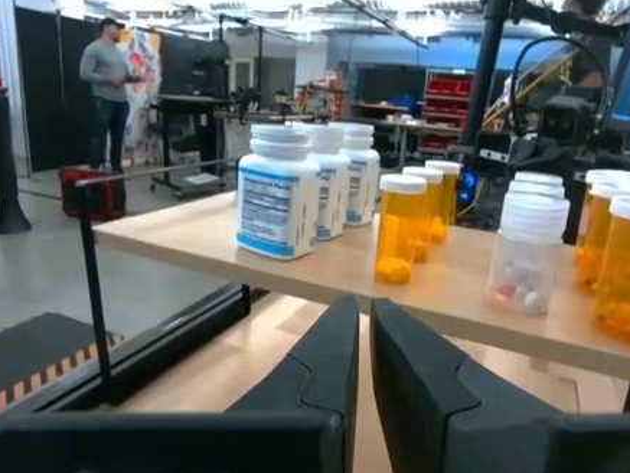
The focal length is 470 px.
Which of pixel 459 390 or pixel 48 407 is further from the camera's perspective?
pixel 48 407

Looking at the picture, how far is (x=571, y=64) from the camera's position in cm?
54.5

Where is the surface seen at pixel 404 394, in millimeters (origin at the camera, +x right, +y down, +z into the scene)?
(14, 25, 75)

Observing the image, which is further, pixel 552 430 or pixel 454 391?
pixel 454 391

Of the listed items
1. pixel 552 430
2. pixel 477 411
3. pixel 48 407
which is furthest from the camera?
pixel 48 407

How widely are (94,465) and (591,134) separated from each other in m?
0.596

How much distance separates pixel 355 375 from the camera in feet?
0.221

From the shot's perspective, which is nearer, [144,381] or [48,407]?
[48,407]

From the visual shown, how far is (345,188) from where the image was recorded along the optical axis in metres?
0.336

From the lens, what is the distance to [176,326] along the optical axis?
39.8 centimetres

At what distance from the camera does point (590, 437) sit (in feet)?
0.113

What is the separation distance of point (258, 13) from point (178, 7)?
660 mm

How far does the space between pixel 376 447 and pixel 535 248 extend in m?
0.158

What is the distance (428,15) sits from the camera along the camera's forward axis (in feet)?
12.053

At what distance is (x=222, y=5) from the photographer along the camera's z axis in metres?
3.859

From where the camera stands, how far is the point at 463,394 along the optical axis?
0.202ft

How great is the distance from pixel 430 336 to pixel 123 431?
0.059m

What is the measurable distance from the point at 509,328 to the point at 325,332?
17.3 cm

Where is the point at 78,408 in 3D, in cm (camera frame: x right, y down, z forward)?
(-15.6, 11.4, 30.8)

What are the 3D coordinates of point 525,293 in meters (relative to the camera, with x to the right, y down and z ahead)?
(0.113, 0.031, 0.249)

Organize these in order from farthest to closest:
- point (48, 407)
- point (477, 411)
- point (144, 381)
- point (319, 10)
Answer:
point (319, 10)
point (144, 381)
point (48, 407)
point (477, 411)

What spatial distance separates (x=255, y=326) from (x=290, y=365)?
355 mm

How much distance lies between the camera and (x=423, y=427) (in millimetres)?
67
